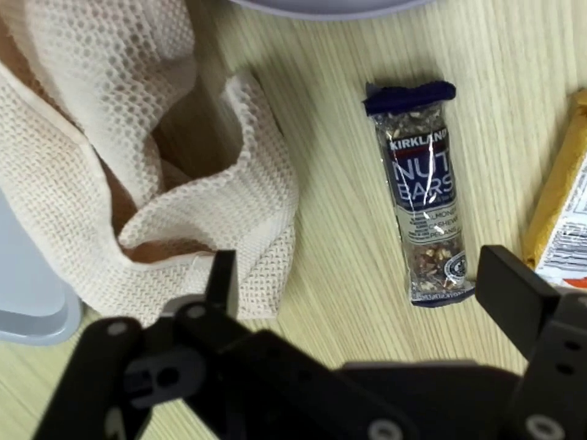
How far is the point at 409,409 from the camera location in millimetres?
84

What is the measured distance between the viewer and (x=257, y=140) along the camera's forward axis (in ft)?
0.702

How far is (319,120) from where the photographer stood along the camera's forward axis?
0.844 feet

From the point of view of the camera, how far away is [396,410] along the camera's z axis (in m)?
0.075

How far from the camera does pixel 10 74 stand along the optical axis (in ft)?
0.702

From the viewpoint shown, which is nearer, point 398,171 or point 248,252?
point 398,171

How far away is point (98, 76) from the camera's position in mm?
203

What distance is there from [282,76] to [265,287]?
135 mm

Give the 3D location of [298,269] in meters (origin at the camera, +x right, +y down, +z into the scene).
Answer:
(0.003, 0.035, 0.317)

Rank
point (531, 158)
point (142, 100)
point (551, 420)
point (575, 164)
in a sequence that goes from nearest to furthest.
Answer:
point (551, 420), point (142, 100), point (575, 164), point (531, 158)

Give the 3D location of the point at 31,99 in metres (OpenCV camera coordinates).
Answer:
(-0.139, -0.064, 0.231)

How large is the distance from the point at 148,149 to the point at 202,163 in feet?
0.194

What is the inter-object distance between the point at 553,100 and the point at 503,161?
0.039 metres

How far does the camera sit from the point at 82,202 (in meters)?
0.270

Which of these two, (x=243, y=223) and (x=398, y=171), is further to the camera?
(x=243, y=223)

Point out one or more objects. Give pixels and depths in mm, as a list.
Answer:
- Kirkland nut bar (423, 189): 251 mm
- crumpled cream cloth (244, 225): 275 mm

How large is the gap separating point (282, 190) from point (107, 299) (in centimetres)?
12.6

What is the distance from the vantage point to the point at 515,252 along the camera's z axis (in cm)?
29.0
